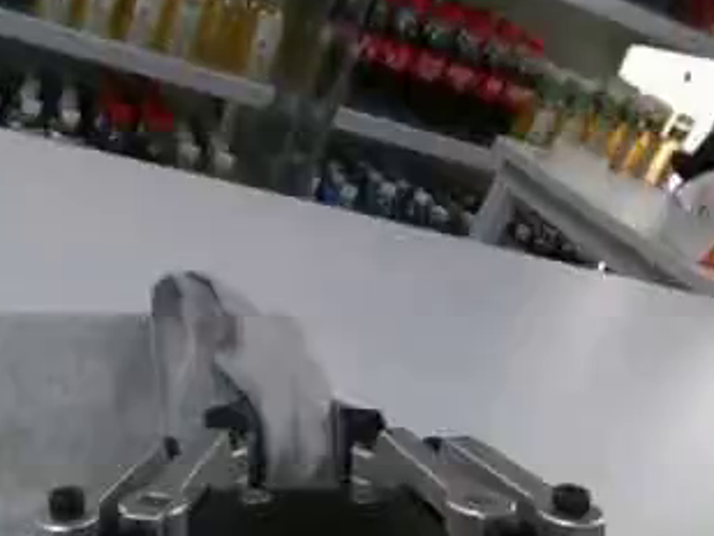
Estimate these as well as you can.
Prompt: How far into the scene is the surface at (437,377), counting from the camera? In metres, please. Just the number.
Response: 0.444

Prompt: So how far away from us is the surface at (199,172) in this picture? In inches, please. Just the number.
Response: 55.1

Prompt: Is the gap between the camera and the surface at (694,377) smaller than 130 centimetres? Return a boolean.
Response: true

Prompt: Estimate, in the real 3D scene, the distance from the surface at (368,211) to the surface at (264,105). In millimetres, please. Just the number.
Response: 319

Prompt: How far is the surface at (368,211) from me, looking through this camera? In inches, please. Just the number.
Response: 61.0

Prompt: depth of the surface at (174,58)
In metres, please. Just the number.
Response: 1.249

